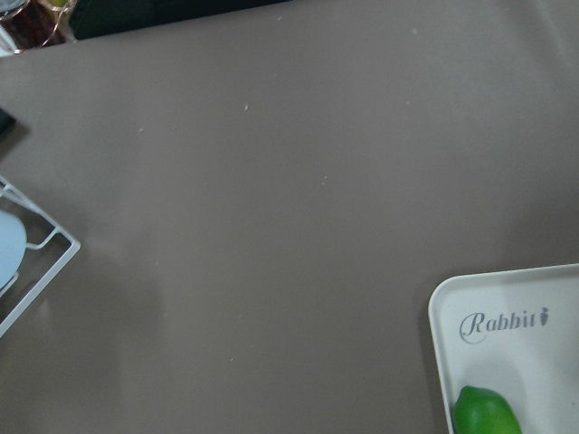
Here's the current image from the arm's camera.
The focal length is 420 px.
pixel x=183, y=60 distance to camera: 50 centimeters
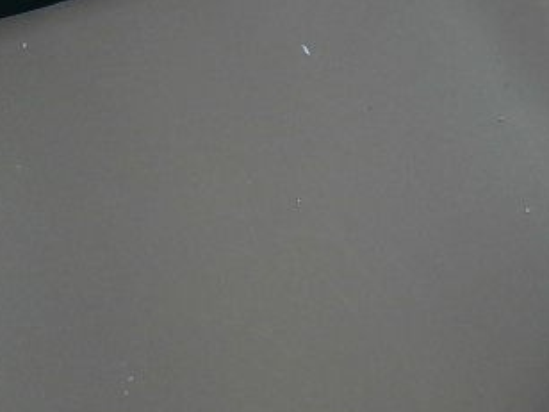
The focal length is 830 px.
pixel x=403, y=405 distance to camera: 40 centimeters
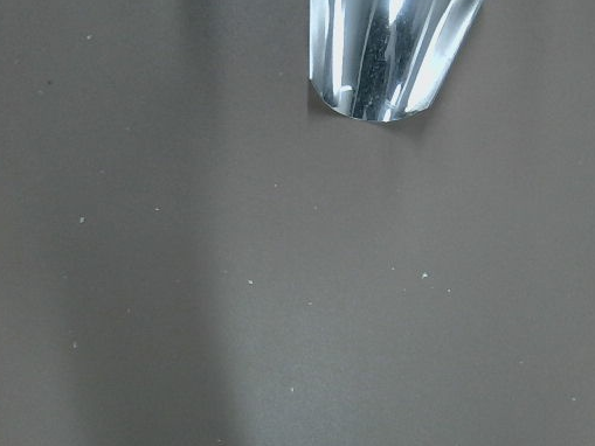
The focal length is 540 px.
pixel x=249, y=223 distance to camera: 31 centimeters
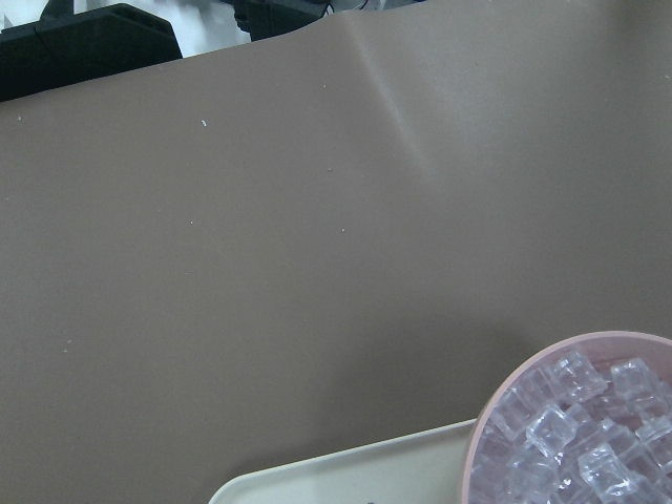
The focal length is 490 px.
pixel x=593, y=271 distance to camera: 40 centimeters
